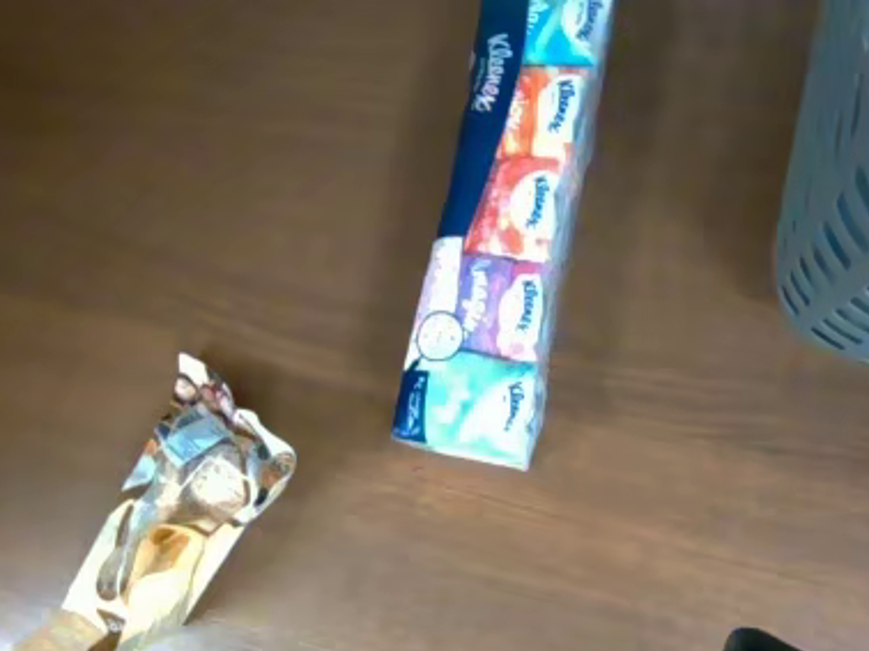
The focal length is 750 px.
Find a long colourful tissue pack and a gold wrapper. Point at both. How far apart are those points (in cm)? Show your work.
Long colourful tissue pack: pixel (470, 399), depth ≈ 38.9 cm
Gold wrapper: pixel (214, 468), depth ≈ 43.4 cm
Offset in the image plane ≈ 14.5 cm
Depth offset = 43.4 − 38.9 = 4.5 cm
Straight-line distance = √(offset in the image plane² + depth offset²) = √(14.5² + 4.5²) = 15.2 cm
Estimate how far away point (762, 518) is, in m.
0.398
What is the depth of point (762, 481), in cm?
40.0
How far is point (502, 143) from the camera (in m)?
0.402
